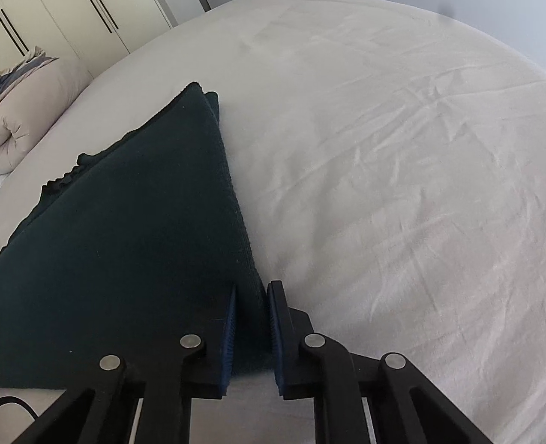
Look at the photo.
[request] Find which of the spot at pixel column 184, row 297 and the spot at pixel column 325, row 375 lies farther from the camera.
[A] the spot at pixel column 184, row 297
[B] the spot at pixel column 325, row 375
[reply] A
[request] Find which of the spot at pixel column 91, row 304 and the spot at pixel column 344, row 441 lies farther from the camera.
[A] the spot at pixel column 344, row 441
[B] the spot at pixel column 91, row 304
[reply] B
[request] Find which of the spot at pixel column 200, row 346 and the spot at pixel column 190, row 266 lies farther from the camera.
[A] the spot at pixel column 190, row 266
[B] the spot at pixel column 200, row 346
[reply] A
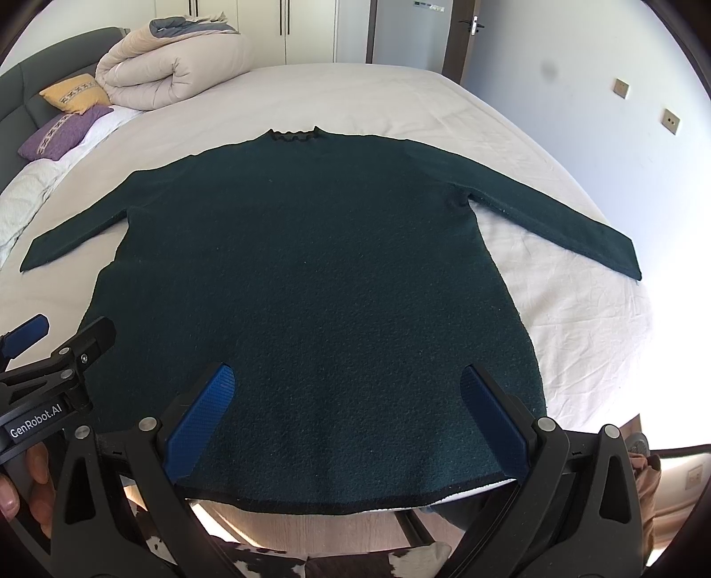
[request] Find which of the spot at pixel column 435, row 121 and the spot at pixel column 186, row 379 lies farther from the camera.
[A] the spot at pixel column 435, row 121
[B] the spot at pixel column 186, row 379
[reply] A
[request] Find which of the spot at pixel column 559, row 365 and the spot at pixel column 348, row 98 lies farther from the camera.
[A] the spot at pixel column 348, row 98
[B] the spot at pixel column 559, row 365
[reply] A
[request] Find which of the spot at pixel column 473, row 403 and the spot at pixel column 277, row 290 lies farther from the camera.
[A] the spot at pixel column 277, row 290
[B] the spot at pixel column 473, row 403
[reply] A
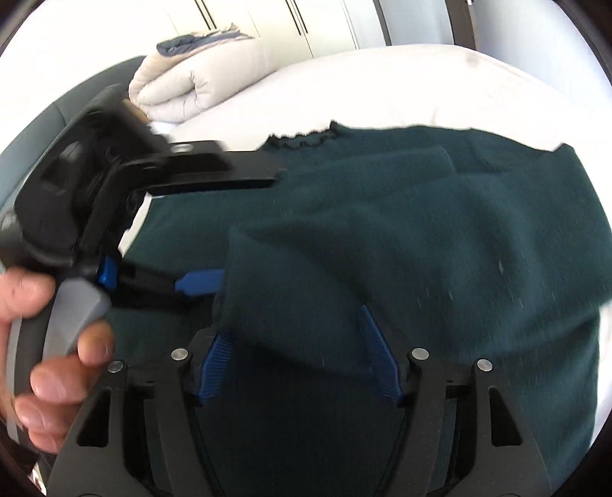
[request] Find which of the spot at pixel column 393, row 288 and the spot at pixel column 396, row 359 lies farther from the camera.
[A] the spot at pixel column 396, row 359
[B] the spot at pixel column 393, row 288
[reply] B
